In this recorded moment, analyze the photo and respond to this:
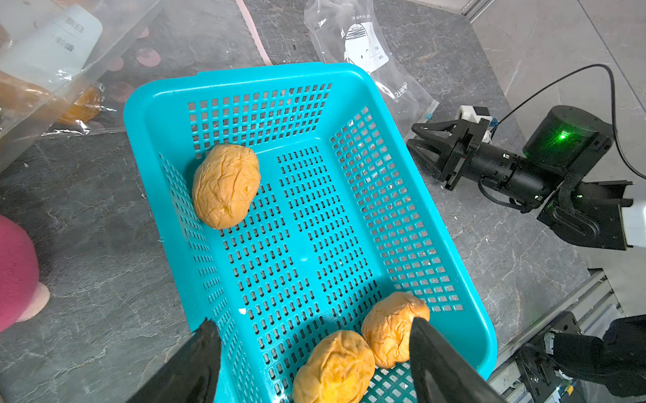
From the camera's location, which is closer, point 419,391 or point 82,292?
point 419,391

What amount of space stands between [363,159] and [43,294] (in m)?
0.35

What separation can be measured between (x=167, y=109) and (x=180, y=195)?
0.234 ft

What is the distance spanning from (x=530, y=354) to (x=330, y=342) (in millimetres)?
392

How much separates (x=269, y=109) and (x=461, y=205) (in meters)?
0.39

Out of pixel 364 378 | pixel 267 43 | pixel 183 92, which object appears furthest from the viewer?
pixel 267 43

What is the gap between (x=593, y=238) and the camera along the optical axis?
32.7 cm

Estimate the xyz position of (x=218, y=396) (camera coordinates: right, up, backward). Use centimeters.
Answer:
(-6.7, -11.7, -16.4)

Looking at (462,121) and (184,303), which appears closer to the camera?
(184,303)

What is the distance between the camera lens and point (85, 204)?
24.4 cm

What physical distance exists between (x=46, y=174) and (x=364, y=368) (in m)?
0.36

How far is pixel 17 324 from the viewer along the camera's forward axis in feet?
0.67

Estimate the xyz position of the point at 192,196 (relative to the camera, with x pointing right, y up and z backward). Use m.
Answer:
(-0.139, 0.005, -0.263)

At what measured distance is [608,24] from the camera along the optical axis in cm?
55.7

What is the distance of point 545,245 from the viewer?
0.57 metres

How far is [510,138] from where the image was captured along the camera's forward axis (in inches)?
25.06

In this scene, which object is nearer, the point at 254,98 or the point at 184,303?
the point at 184,303

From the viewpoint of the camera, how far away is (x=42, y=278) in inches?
8.59

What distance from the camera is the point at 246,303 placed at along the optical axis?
0.926 feet

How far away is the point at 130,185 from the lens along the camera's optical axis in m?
0.26

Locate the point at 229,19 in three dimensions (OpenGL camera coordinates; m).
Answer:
(-0.143, 0.262, -0.375)

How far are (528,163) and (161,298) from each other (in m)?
0.49

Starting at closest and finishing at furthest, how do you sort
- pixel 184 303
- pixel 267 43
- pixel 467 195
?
pixel 184 303 → pixel 267 43 → pixel 467 195
